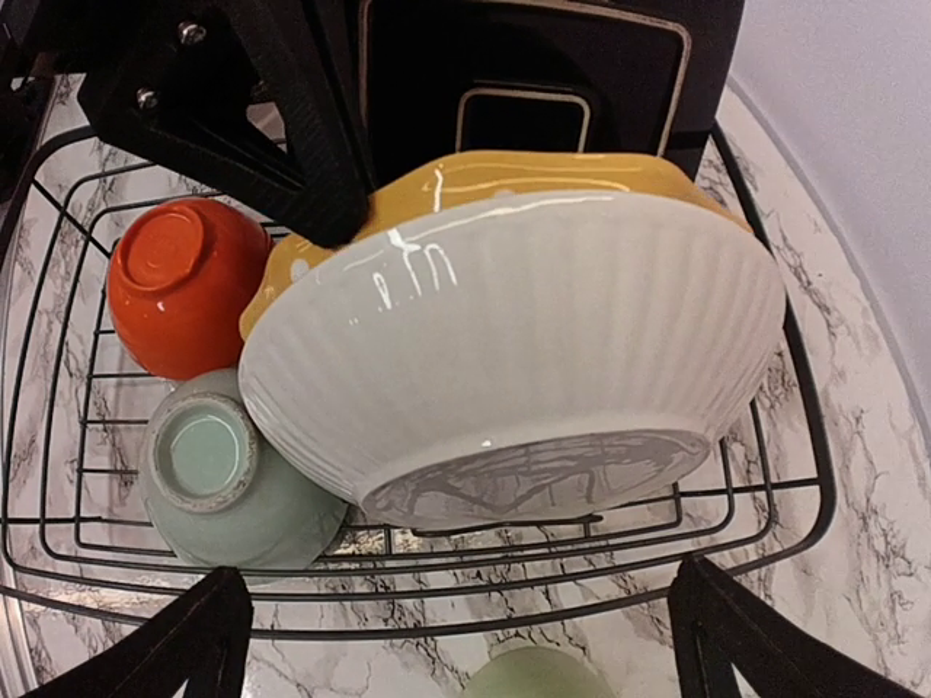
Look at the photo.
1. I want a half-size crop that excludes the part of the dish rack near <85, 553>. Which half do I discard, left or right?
Left
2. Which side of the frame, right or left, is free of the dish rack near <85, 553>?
Right
